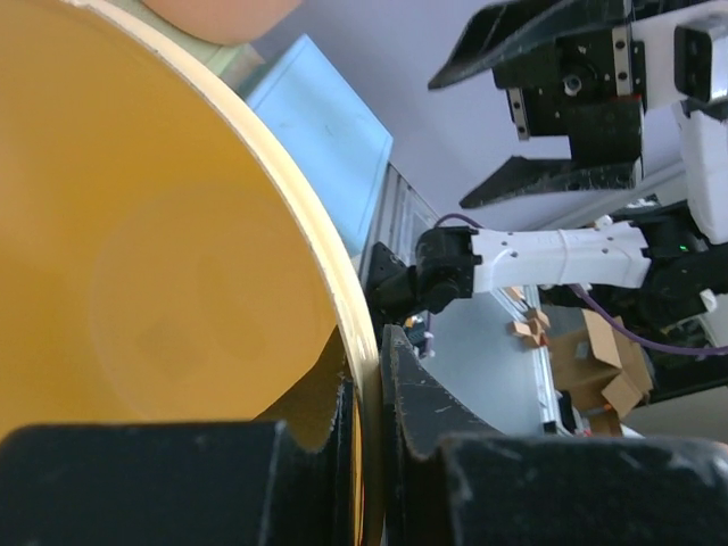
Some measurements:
I want to know how far the surface at <31, 189> is from the camera. Report lengths in millimetres. Around 174 millimetres
Let me check the distance from the surface at <573, 266> to the surface at <660, 316>. Report lengths in millimetres. Around 128 millimetres
Estimate the camera's range to the surface at <648, 232>. Report lengths in millimetres. Around 547 millimetres
Do you think the surface at <717, 416> or the surface at <573, 266> is closer to the camera? The surface at <573, 266>
Give me the range from the camera to the surface at <69, 145>. Report lengths in millimetres. Around 165 millimetres
Depth to the surface at <623, 209>, please. Report lengths in millimetres. Around 618 millimetres
Depth of the surface at <660, 316> from the viewer? Report lengths in millimetres. Around 571 millimetres
